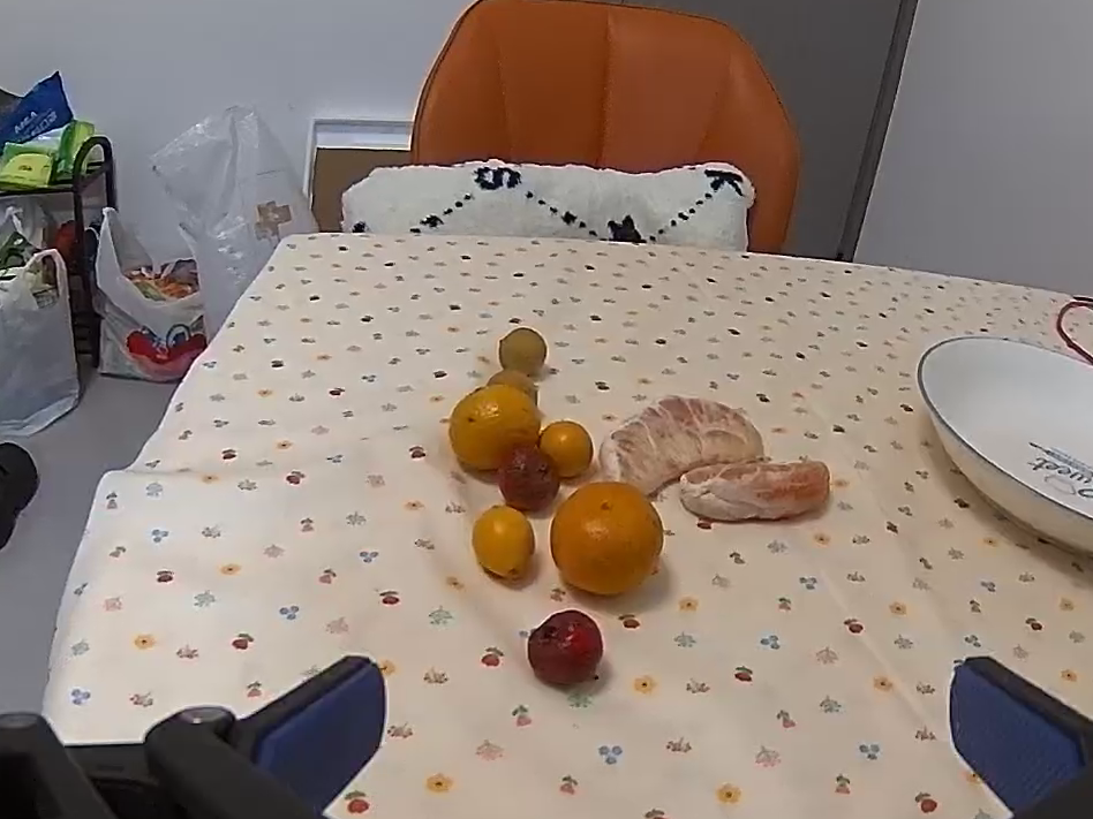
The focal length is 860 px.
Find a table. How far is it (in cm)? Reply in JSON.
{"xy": [776, 798], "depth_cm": 25.7}
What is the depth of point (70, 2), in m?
1.384
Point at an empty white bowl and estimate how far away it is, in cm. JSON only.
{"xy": [1082, 447], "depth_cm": 48.9}
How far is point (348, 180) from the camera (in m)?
1.751
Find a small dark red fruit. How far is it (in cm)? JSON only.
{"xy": [565, 645], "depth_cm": 27.4}
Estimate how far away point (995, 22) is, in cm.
159.5
